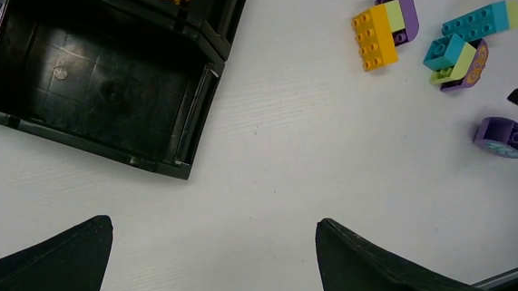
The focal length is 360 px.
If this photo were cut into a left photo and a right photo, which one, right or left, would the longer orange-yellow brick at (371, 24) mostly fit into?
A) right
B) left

A)

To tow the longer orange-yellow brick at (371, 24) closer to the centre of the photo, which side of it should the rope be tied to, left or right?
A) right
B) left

B)

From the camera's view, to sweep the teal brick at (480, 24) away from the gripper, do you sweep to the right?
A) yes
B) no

A)

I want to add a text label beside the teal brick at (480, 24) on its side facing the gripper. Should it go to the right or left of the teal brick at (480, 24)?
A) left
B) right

A)

